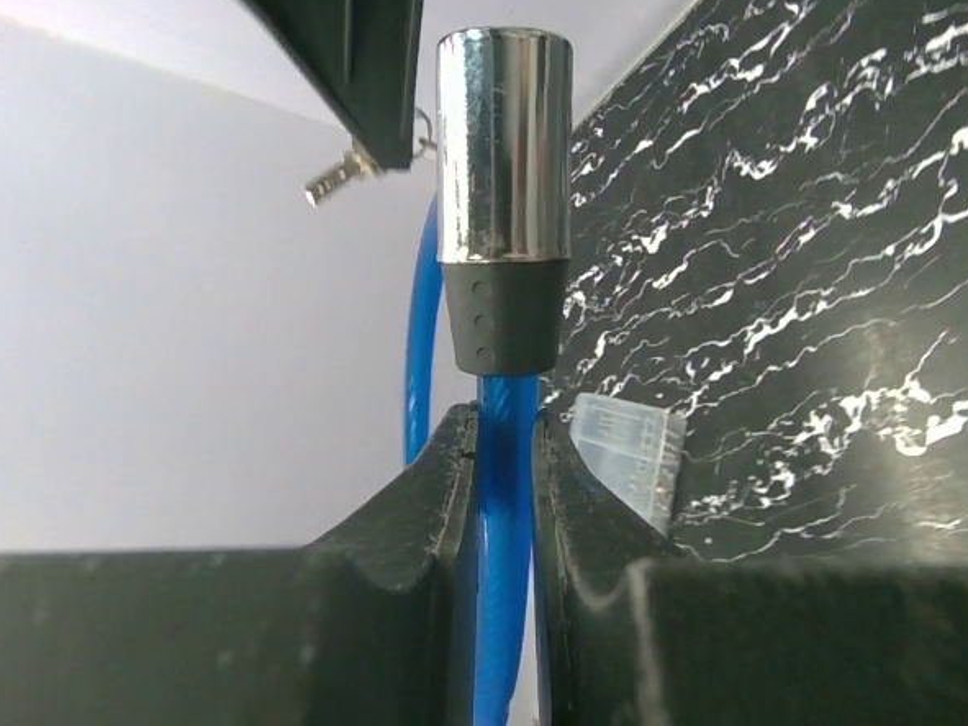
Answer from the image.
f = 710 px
physical length of the chrome cylinder (inches):
1.5
depth at the chrome cylinder (inches):
4.6
the chrome cylinder width (inches):
0.9
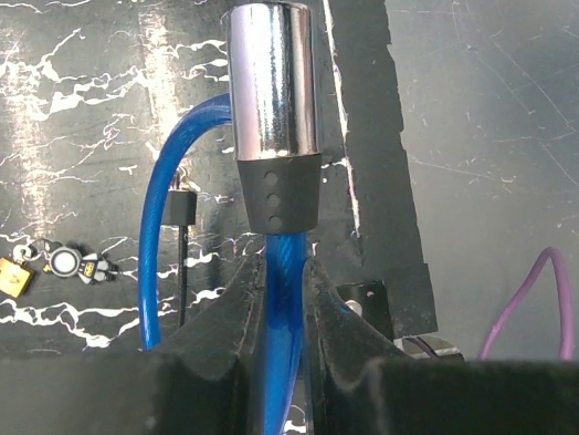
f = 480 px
depth at the chrome cylinder at pixel 266,26 (inches):
4.7
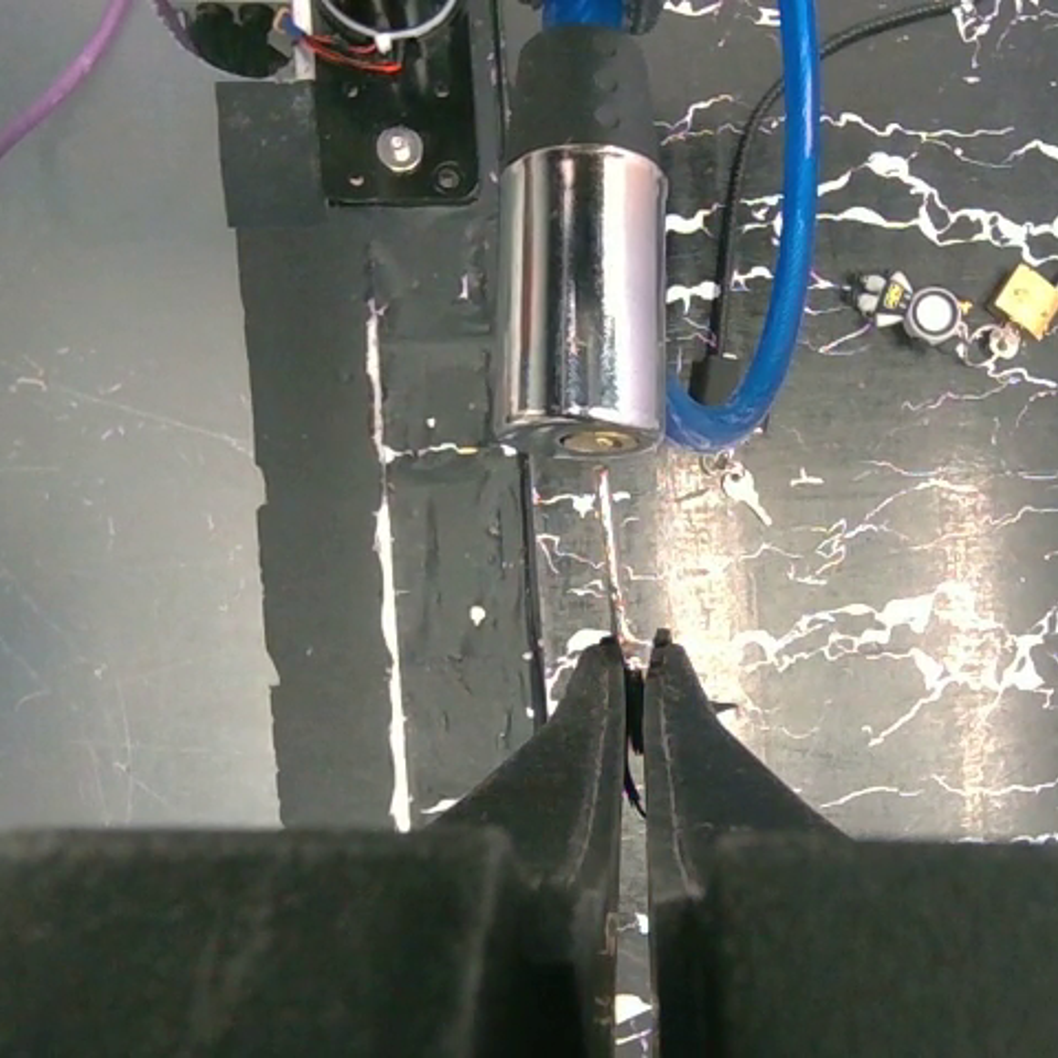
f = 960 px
depth at the small brass padlock at pixel 1028,303 (inches):
18.5
